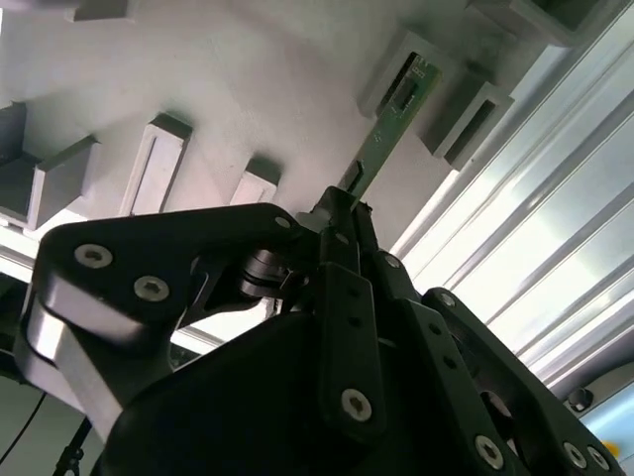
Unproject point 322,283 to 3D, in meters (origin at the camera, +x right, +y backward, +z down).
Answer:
(0.002, -0.091, 0.011)

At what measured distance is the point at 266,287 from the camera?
0.360ft

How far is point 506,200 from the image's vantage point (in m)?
0.211

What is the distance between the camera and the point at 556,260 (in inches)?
9.05

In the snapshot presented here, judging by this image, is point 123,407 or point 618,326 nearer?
point 123,407

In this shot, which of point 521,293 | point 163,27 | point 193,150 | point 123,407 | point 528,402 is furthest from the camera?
point 521,293

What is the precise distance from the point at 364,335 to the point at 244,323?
0.640ft

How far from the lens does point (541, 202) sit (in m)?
0.211

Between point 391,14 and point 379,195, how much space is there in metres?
0.082

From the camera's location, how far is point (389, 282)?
0.114 meters

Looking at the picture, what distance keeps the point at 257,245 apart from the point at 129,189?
4.66 inches

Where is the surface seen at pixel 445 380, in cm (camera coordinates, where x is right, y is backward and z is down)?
(2.5, -7.6, 2.8)

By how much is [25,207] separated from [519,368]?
0.662 feet

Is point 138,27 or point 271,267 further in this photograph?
point 138,27

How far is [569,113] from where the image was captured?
7.34 inches

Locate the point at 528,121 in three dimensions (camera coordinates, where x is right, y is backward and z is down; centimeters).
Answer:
(10.3, -18.9, -5.5)

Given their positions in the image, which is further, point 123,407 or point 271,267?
point 271,267

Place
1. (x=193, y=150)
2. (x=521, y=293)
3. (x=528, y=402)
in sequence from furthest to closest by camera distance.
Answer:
(x=521, y=293) > (x=193, y=150) > (x=528, y=402)

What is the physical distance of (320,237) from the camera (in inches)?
4.75

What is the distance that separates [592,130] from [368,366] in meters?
0.189

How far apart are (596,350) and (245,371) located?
292 mm

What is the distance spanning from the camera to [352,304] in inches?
3.43

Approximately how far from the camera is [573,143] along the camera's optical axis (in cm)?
19.4
